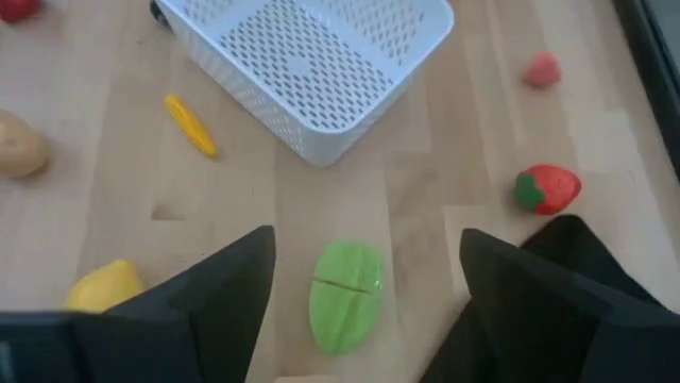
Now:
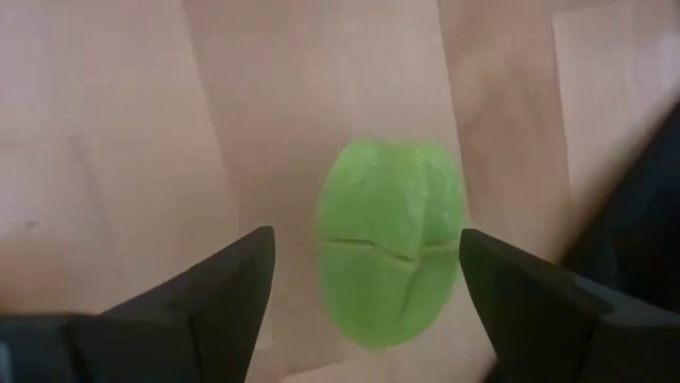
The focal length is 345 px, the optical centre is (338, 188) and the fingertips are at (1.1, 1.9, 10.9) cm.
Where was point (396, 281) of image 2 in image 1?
[344, 301]
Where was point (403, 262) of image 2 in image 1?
[347, 290]
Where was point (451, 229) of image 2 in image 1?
[378, 289]
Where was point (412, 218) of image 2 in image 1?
[353, 271]
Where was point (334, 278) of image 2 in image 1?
[314, 300]
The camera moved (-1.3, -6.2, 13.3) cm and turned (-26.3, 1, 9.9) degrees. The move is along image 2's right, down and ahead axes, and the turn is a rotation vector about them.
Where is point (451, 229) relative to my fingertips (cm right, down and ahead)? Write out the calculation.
In image 1: (378, 289)
Lens distortion: small
Corrected for the turn = (378, 289) rotated by (26.3, -1, -9.9) degrees = (374, 120)
Parallax in y = 120 − 229 = -109 px
Pixels from centre = 120 − 188 = -68 px
Depth = (focal length × move down − pixels from centre × move ahead) ÷ parallax = (345 × (-6.2) − (-68) × 13.3) ÷ (-109) = (-2139 − (-904.4)) ÷ (-109) = -1234.6 ÷ (-109) = 11.3 cm
Right of the camera = (x − centre x) × depth ÷ focal length = (451 − 338) × 11.3 ÷ 345 = 3.7 cm
Down from the camera = (y − centre y) × depth ÷ focal length = (229 − 188) × 11.3 ÷ 345 = 1.3 cm
Offset = (right, down, depth) − fingertips = (3.7, 1.3, 11.3) − (1.1, 1.9, 10.9) = (2.6, -0.6, 0.4) cm
Between the fingers? maybe
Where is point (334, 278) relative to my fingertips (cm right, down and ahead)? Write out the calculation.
In image 1: (314, 300)
Lens distortion: small
Corrected for the turn = (314, 300) rotated by (26.3, -1, -9.9) degrees = (314, 141)
Parallax in y = 141 − 278 = -137 px
Pixels from centre = 141 − 188 = -47 px
Depth = (focal length × move down − pixels from centre × move ahead) ÷ parallax = (345 × (-6.2) − (-47) × 13.3) ÷ (-137) = (-2139 − (-625.1)) ÷ (-137) = -1513.9 ÷ (-137) = 11.1 cm
Right of the camera = (x − centre x) × depth ÷ focal length = (334 − 338) × 11.1 ÷ 345 = -0.1 cm
Down from the camera = (y − centre y) × depth ÷ focal length = (278 − 188) × 11.1 ÷ 345 = 2.9 cm
Offset = (right, down, depth) − fingertips = (-0.1, 2.9, 11.1) − (1.1, 1.9, 10.9) = (-1.2, 1.0, 0.2) cm
Between the fingers? maybe
